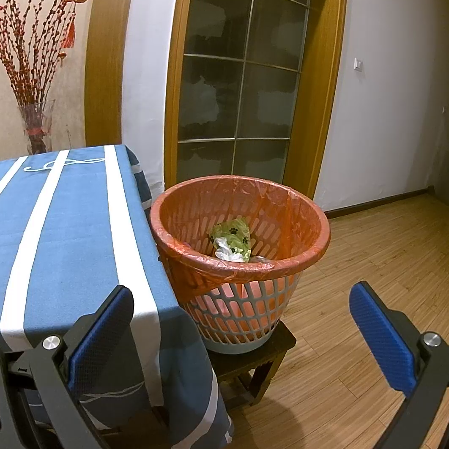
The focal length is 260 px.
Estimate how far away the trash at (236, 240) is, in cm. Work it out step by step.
Actual span ~ 7.8 cm
Edges: (213, 243), (250, 239)
Span in pixels = sqrt((250 - 213)**2 + (243 - 239)**2) = 37 px
Depth = focal length * actual span / span in pixels = 260 * 7.8 / 37 = 54.8 cm
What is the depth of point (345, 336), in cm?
104.2
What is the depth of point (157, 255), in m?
0.276
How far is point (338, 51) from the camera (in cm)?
131.1
